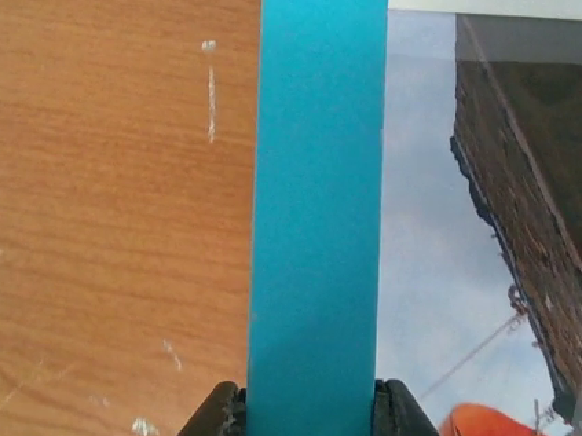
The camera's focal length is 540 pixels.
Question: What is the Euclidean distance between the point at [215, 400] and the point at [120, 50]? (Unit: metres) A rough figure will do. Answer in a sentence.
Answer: The point at [215, 400] and the point at [120, 50] are 0.13 meters apart.

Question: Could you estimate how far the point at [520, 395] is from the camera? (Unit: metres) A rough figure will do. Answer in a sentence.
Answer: The scene depth at the point at [520, 395] is 0.15 meters.

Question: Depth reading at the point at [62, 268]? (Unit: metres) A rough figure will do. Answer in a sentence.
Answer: The point at [62, 268] lies at roughly 0.18 meters from the camera.

